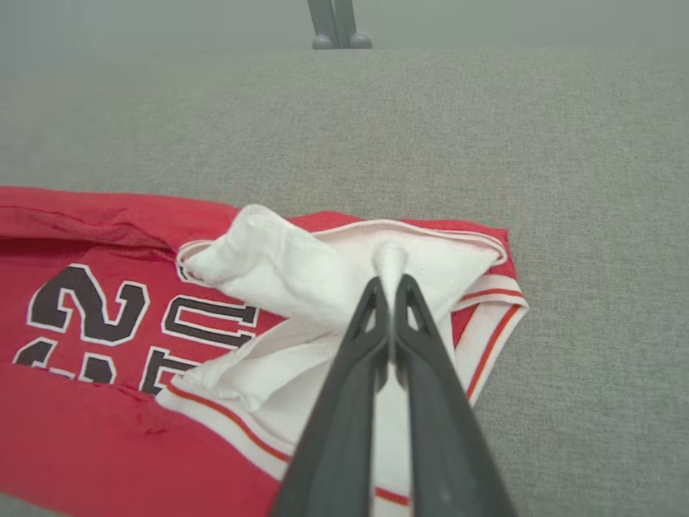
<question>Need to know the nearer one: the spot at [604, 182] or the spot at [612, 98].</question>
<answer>The spot at [604, 182].</answer>
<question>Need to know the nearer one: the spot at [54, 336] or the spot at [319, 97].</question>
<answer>The spot at [54, 336].</answer>
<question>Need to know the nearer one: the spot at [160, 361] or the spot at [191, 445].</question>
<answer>The spot at [191, 445].</answer>
